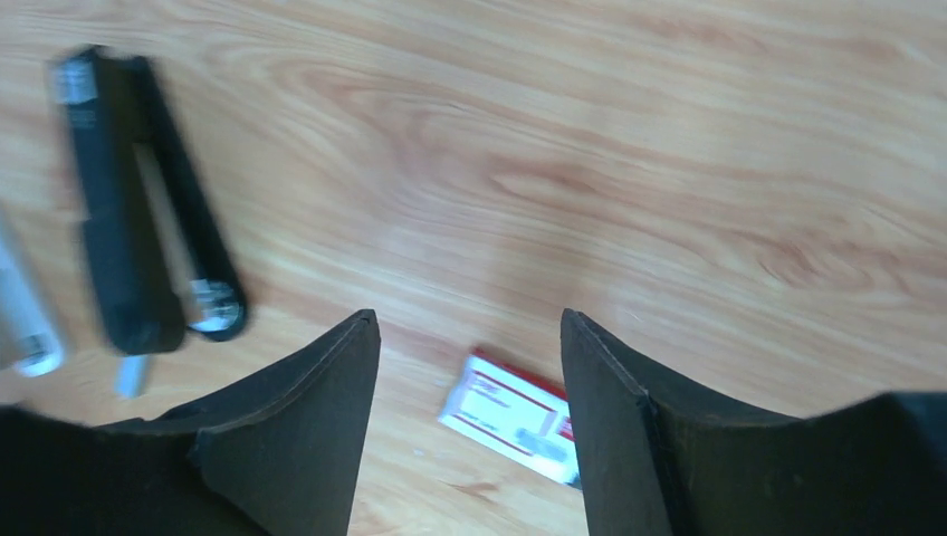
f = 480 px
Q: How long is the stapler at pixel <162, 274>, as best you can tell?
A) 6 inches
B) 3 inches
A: A)
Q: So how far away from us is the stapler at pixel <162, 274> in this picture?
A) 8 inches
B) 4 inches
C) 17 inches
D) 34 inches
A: A)
